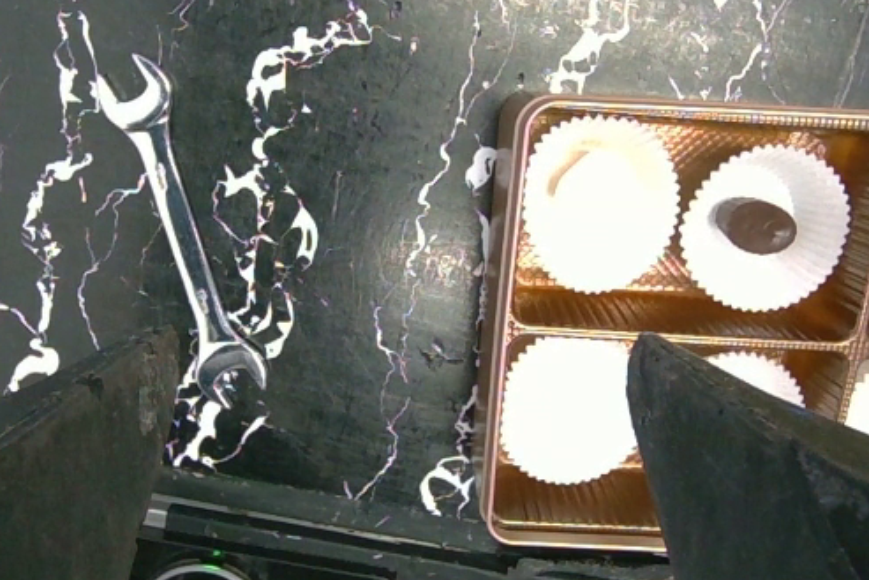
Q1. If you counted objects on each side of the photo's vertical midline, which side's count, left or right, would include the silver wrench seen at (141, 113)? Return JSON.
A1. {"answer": "left"}

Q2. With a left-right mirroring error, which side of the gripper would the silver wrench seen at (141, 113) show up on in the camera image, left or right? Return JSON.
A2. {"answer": "right"}

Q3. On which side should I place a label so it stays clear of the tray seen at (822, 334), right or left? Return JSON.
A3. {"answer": "left"}

